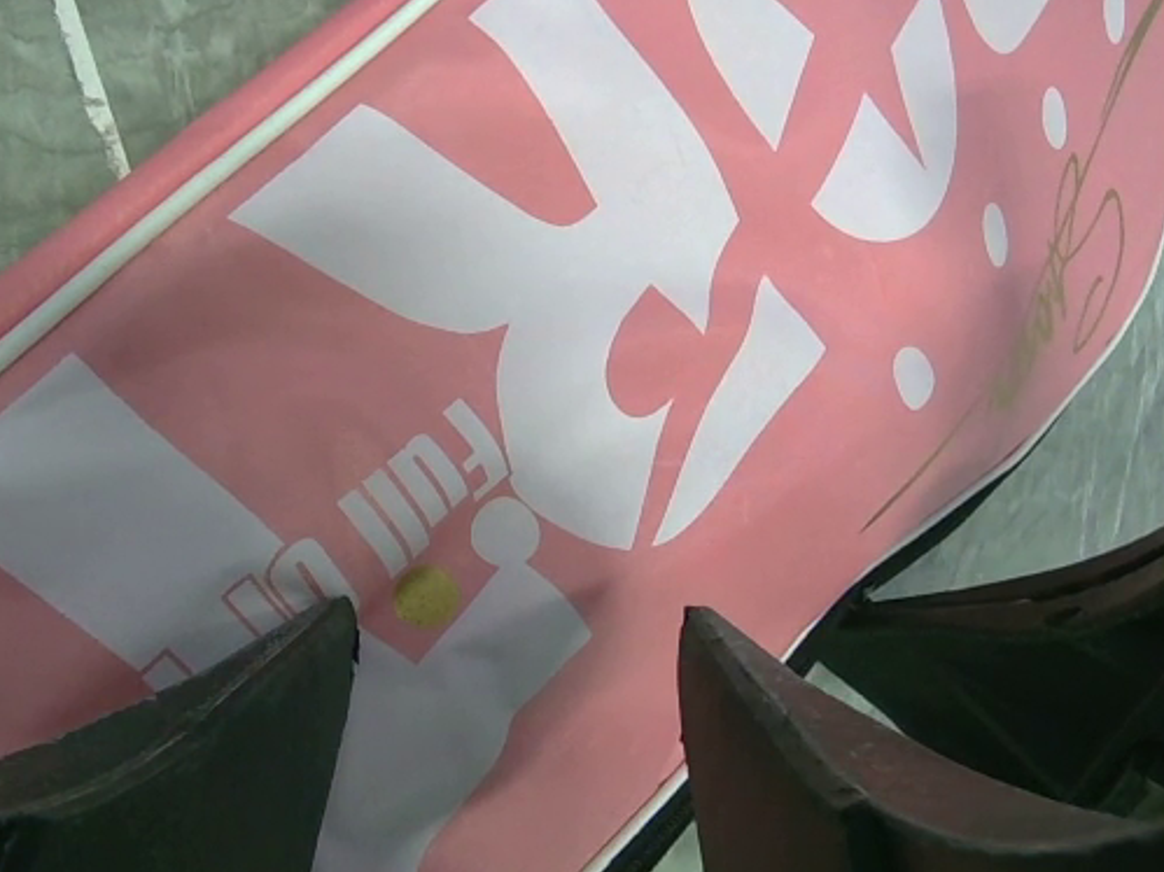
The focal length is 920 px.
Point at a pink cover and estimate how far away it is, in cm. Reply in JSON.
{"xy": [677, 269], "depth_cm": 19.4}
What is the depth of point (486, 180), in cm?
16.3
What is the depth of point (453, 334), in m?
0.162
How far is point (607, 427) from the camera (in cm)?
18.6
